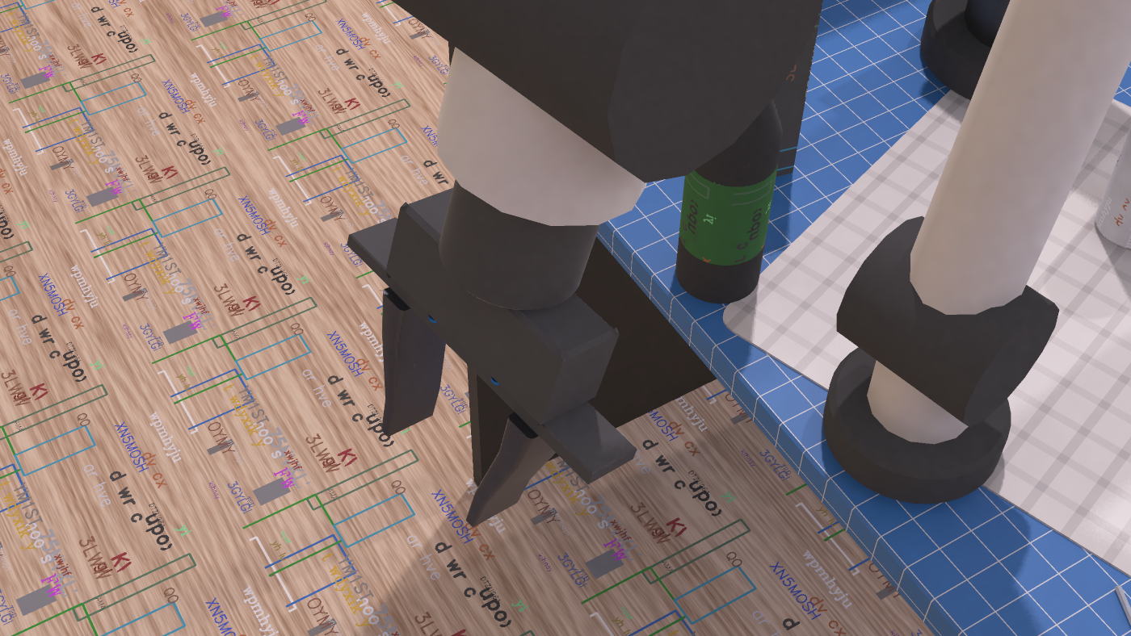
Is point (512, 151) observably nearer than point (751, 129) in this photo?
Yes

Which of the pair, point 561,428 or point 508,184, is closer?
point 508,184

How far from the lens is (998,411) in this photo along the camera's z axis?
96.8 centimetres

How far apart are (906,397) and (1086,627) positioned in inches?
6.78

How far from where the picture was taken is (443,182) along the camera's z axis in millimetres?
2016

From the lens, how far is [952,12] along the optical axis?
4.036ft

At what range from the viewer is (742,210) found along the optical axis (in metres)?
1.000

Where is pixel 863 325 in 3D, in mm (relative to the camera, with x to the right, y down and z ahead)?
(176, 5, 902)

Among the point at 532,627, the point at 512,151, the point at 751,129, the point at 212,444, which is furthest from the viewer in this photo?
the point at 212,444

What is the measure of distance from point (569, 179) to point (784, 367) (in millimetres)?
619

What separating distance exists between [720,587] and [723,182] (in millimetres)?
745

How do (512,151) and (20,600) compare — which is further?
(20,600)

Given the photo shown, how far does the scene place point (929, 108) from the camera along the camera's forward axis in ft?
3.968

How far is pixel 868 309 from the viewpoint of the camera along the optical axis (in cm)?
89.5

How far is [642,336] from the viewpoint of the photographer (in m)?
1.655

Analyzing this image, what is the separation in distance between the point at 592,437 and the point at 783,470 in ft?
4.088

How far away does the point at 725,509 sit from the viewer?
1687mm

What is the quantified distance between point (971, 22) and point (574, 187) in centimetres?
85.3

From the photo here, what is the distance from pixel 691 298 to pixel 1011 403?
22.9 centimetres

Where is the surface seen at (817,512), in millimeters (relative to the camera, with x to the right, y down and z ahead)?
(279, 215, 1687)

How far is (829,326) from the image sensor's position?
1058 millimetres

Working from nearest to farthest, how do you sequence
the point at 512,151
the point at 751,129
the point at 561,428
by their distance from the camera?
the point at 512,151 → the point at 561,428 → the point at 751,129

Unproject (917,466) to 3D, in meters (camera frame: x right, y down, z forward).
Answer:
(0.217, 0.091, 0.940)
